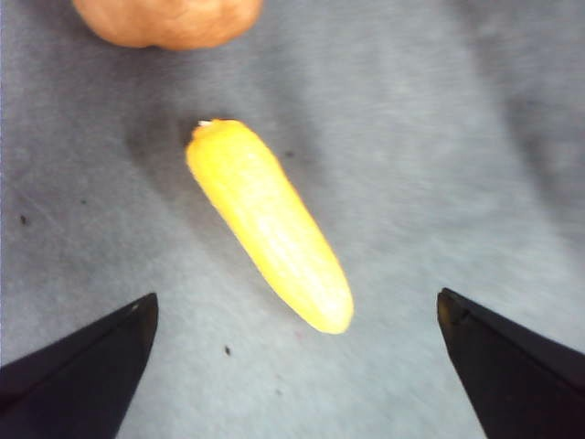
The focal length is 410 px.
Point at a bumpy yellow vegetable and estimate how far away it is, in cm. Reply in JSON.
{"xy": [240, 176], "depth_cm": 20.9}
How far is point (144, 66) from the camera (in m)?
0.24
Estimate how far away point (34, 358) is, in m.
0.09
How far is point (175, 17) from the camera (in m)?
0.20
